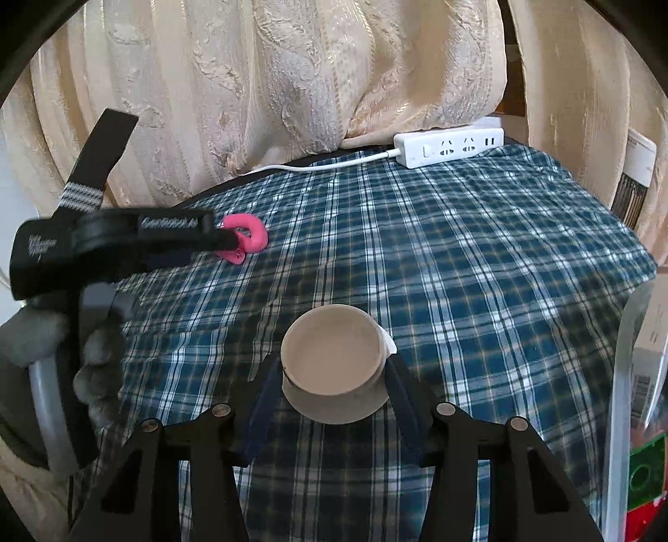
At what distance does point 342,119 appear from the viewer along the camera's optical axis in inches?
12.22

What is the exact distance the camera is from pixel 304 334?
0.127 m

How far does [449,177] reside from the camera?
265mm

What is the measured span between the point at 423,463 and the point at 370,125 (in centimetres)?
41.0

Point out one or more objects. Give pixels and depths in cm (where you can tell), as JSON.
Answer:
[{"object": "beige round container", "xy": [334, 359], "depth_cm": 11.7}, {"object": "band", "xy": [246, 238]}, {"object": "cloth", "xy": [459, 271], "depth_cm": 16.6}, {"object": "clear bin", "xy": [643, 396]}, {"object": "white power strip", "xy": [449, 147], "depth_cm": 28.5}]

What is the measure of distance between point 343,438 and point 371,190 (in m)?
0.251

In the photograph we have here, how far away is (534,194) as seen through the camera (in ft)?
0.689

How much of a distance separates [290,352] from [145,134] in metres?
0.516

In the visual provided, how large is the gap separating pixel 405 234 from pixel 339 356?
0.437 feet

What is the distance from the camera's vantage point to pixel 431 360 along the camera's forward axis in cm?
13.1

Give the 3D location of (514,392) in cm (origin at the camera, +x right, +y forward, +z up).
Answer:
(9.3, 10.4, -5.1)

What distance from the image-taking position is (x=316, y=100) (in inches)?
10.86

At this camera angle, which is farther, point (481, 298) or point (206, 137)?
point (206, 137)

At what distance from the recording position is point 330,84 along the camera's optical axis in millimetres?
259

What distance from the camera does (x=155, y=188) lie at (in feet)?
1.386

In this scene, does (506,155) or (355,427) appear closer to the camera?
(355,427)

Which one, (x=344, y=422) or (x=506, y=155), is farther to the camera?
(x=506, y=155)

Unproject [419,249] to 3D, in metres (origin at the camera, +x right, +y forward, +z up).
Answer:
(0.065, 0.191, 0.035)
